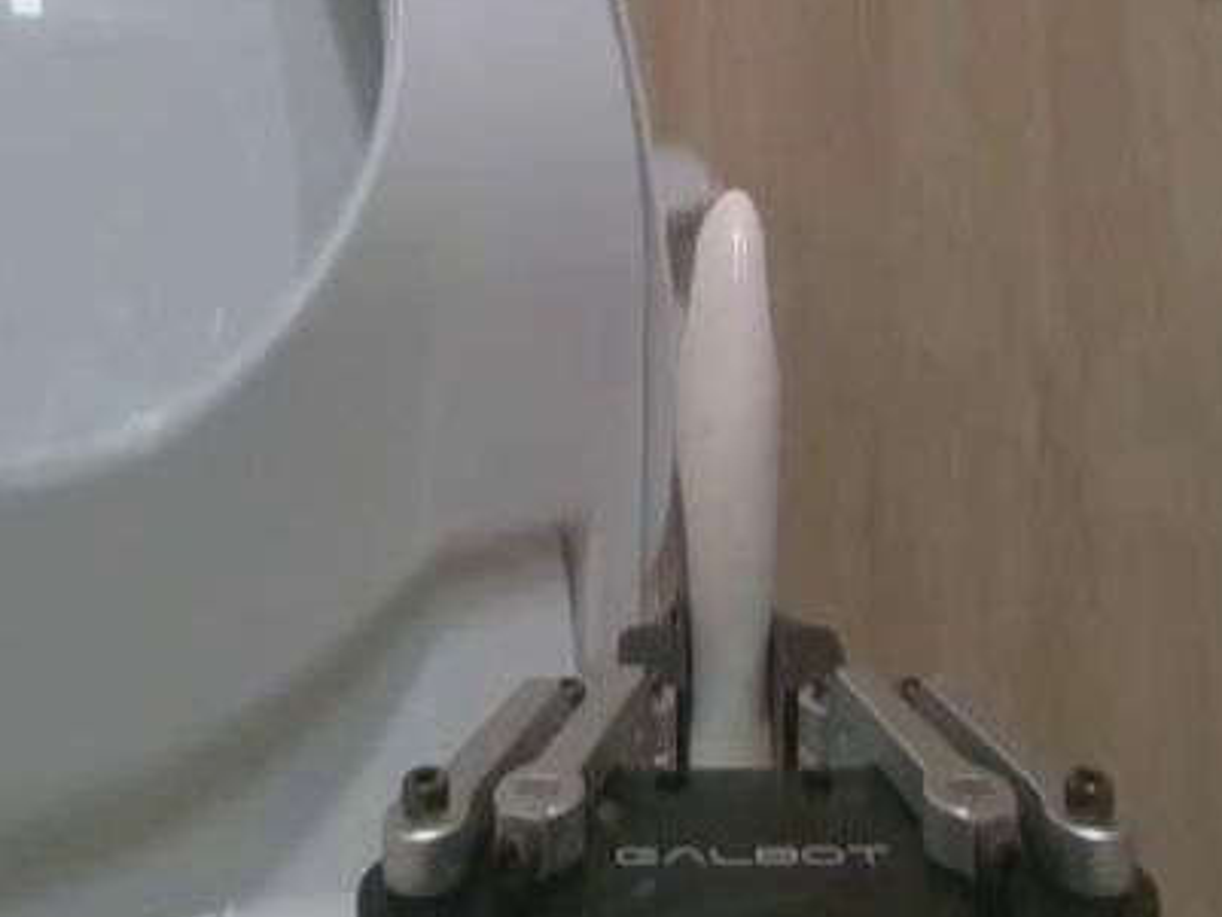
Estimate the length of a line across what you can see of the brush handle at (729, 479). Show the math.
Physical size ≈ 1.8 cm
Endpoints: (681, 479), (778, 479)
Size in the image = 778 - 681 = 97 px
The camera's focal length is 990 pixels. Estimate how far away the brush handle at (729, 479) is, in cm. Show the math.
Distance = focal length * physical size / size in the image = 990 * 1.8 / 97 = 18.4 cm
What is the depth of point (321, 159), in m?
0.345
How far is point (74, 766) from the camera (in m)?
0.243
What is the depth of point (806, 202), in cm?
67.1
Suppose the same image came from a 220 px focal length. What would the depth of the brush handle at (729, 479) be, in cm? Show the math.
Distance = focal length * physical size / size in the image = 220 * 1.8 / 97 = 4.1 cm
